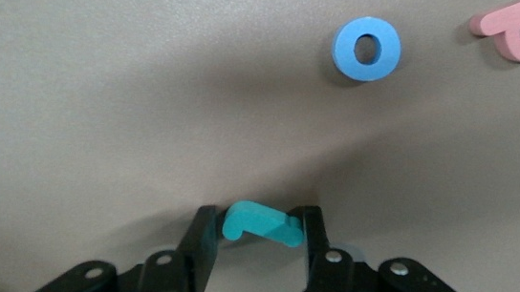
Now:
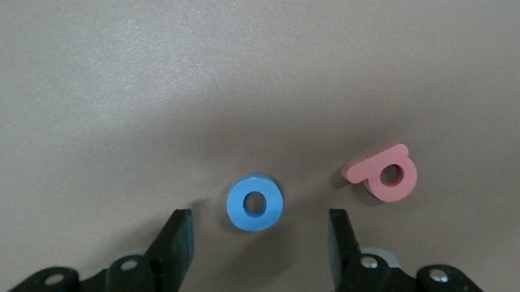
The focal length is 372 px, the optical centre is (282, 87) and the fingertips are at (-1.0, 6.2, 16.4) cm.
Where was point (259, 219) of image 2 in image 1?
[372, 67]
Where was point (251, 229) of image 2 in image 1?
[362, 79]
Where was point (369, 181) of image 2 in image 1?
[506, 35]
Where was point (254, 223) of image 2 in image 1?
[366, 72]
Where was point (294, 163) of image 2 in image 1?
[414, 10]
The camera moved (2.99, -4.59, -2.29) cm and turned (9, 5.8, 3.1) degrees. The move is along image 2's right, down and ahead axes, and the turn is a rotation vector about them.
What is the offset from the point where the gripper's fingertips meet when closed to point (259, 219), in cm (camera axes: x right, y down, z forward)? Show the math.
In image 1: (372, 67)
Lens distortion: small
Without the rotation = (372, 67) rotated by (-9, -5.8, -3.1) degrees = (333, 122)
Disparity in y = 122 - 219 = -97 px
Pixels from centre = 122 - 87 = 35 px
Depth = (focal length · move down - pixels from centre · move ahead) / disparity = (372 · (-4.59) - 35 · (-2.29)) / (-97) = (-1707.48 - (-80.15)) / (-97) = -1627.33 / (-97) = 16.8 cm
Right of the camera = (x - centre x) · depth / focal length = (259 - 282) · 16.8 / 372 = -1.0 cm
Down from the camera = (y - centre y) · depth / focal length = (219 - 87) · 16.8 / 372 = 6.0 cm
From the fingertips = (right, down, depth) - fingertips = (-1.0, 6.0, 16.8) - (-1.0, 6.2, 16.4) = (0.0, -0.2, 0.4) cm
Between the fingers? yes
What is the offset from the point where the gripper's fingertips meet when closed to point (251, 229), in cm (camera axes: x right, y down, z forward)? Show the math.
In image 1: (362, 79)
Lens distortion: small
Without the rotation = (362, 79) rotated by (-9, -5.8, -3.1) degrees = (325, 134)
Disparity in y = 134 - 229 = -95 px
Pixels from centre = 134 - 87 = 47 px
Depth = (focal length · move down - pixels from centre · move ahead) / disparity = (372 · (-4.59) - 47 · (-2.29)) / (-95) = (-1707.48 - (-107.63)) / (-95) = -1599.85 / (-95) = 16.8 cm
Right of the camera = (x - centre x) · depth / focal length = (251 - 282) · 16.8 / 372 = -1.4 cm
Down from the camera = (y - centre y) · depth / focal length = (229 - 87) · 16.8 / 372 = 6.4 cm
From the fingertips = (right, down, depth) - fingertips = (-1.4, 6.4, 16.8) - (-1.0, 6.2, 16.4) = (-0.4, 0.2, 0.4) cm
Between the fingers? yes
